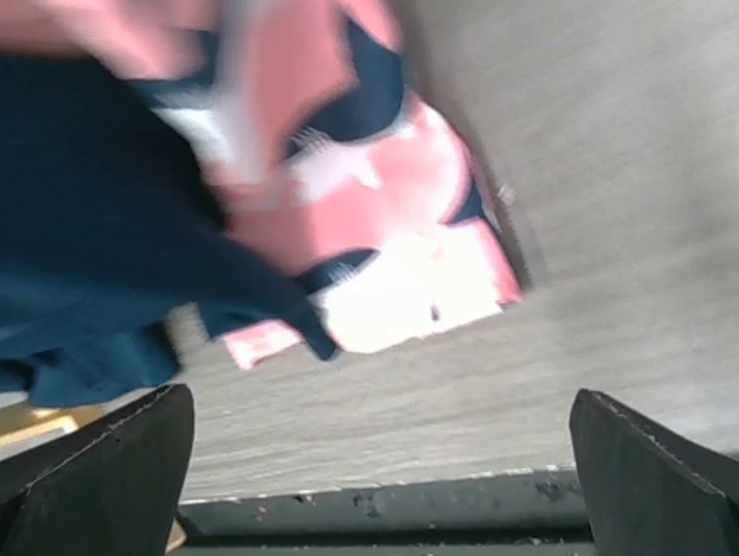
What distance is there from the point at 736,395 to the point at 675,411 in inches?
0.98

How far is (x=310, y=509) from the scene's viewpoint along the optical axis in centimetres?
40.0

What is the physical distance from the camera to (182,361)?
445 millimetres

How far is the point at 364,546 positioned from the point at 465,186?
0.22 m

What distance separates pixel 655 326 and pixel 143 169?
0.21 meters

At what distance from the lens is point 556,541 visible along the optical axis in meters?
0.31

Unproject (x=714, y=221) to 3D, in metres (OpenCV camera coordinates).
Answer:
(0.136, -0.022, 0.257)

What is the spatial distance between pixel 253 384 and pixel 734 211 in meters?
0.28

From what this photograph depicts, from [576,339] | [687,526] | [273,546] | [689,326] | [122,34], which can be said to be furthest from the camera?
[273,546]

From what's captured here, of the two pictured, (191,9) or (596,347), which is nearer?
(191,9)

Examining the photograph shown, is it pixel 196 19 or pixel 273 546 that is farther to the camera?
pixel 273 546

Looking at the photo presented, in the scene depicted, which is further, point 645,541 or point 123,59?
point 123,59

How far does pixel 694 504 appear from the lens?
8.5cm

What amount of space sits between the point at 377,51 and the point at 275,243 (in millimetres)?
104

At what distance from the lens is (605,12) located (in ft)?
0.90

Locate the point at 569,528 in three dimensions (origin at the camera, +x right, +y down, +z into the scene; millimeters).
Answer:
(97, 121, 307)

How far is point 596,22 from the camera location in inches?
10.84

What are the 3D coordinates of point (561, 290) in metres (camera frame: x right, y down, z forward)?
(0.087, 0.006, 0.294)

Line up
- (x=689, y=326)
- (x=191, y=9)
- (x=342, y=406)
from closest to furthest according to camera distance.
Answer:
(x=191, y=9) < (x=689, y=326) < (x=342, y=406)

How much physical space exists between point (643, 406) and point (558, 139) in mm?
122

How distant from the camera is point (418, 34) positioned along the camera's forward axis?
322 mm

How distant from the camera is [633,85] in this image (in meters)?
0.27

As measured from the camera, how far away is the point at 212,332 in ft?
1.29
